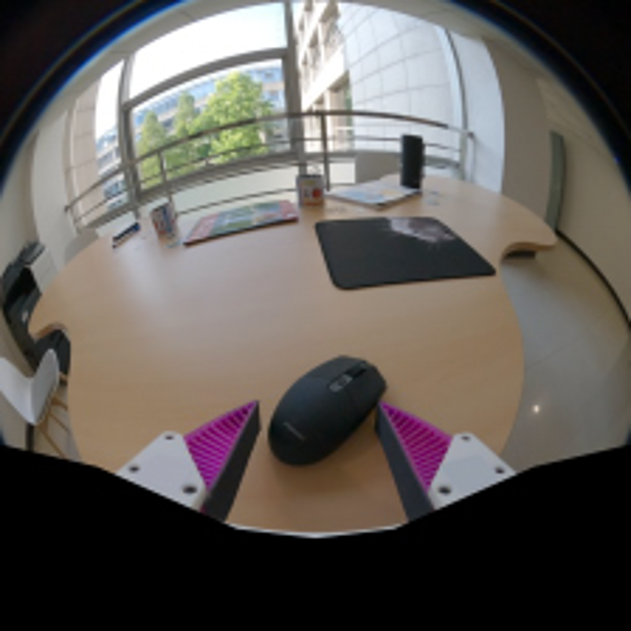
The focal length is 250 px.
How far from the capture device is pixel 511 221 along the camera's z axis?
558 millimetres

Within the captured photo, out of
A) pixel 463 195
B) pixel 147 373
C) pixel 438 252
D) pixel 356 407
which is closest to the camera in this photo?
pixel 356 407

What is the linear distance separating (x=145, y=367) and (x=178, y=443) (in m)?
0.217

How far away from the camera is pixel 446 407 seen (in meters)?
0.190

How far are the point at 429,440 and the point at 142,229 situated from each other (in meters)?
1.028

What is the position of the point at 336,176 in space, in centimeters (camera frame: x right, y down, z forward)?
(16.6, -110.5, 174.2)

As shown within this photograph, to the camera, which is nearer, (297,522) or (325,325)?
(297,522)

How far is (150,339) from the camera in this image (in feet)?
0.925

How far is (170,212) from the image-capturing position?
0.580m

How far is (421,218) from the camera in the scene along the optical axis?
515 mm

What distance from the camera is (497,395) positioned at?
186 millimetres

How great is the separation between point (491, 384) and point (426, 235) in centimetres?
33.8

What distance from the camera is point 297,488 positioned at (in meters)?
0.152

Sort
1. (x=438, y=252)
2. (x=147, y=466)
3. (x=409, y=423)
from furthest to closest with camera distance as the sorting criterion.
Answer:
(x=438, y=252) > (x=409, y=423) > (x=147, y=466)

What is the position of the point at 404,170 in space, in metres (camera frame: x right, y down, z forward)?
(0.313, -0.511, 0.723)

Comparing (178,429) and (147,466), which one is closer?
(147,466)

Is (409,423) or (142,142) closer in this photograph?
(409,423)

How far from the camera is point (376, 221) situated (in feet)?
1.635

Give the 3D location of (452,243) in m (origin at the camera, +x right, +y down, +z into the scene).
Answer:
(0.266, -0.138, 0.414)

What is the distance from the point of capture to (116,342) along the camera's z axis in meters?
0.282

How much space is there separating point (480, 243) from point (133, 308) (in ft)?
2.252

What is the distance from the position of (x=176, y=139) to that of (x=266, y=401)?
215.0 centimetres

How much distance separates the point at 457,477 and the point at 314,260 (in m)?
0.362
